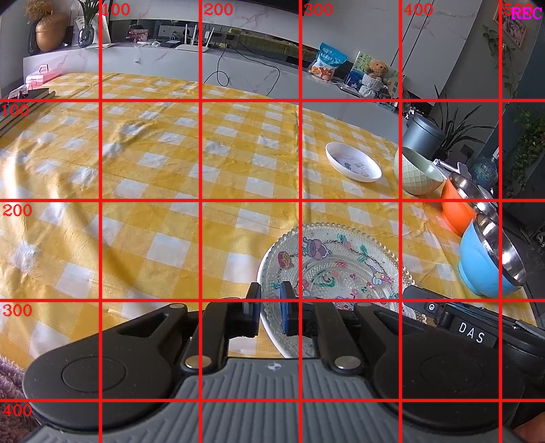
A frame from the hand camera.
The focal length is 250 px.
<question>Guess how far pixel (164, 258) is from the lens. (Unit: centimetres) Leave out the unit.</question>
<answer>17.5</answer>
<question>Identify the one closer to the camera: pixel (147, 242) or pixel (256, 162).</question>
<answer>pixel (147, 242)</answer>
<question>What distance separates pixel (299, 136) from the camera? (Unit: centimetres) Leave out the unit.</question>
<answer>38.6</answer>
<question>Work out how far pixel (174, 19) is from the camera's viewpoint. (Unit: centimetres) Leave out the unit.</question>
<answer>114.3</answer>
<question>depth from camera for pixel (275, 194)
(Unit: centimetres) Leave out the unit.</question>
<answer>26.5</answer>
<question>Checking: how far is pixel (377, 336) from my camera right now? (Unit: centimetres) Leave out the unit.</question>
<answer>7.0</answer>
